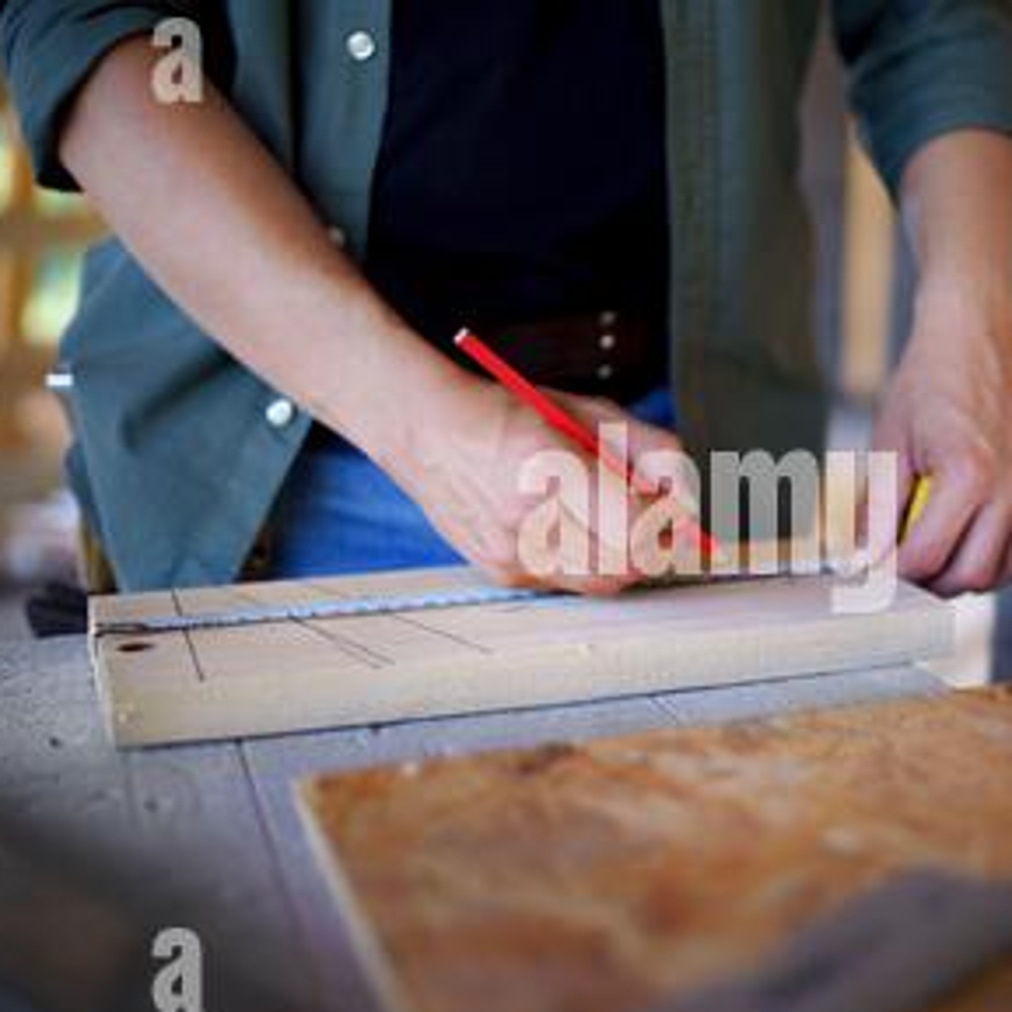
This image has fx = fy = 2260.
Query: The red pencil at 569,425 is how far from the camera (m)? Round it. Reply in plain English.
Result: Along the camera's viewing axis, the red pencil at 569,425 is 1.10 m out.
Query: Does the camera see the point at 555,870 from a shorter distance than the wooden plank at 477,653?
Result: yes
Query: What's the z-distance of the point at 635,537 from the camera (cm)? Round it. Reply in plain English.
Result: The z-distance from the camera to the point at 635,537 is 105 cm.
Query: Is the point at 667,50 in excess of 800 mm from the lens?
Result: yes
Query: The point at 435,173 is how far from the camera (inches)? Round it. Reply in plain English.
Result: The camera sees the point at 435,173 at a depth of 49 in.
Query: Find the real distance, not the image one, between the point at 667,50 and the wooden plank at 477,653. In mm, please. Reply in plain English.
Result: Measured in 3D, the distance from the point at 667,50 to the wooden plank at 477,653 is 461 mm.
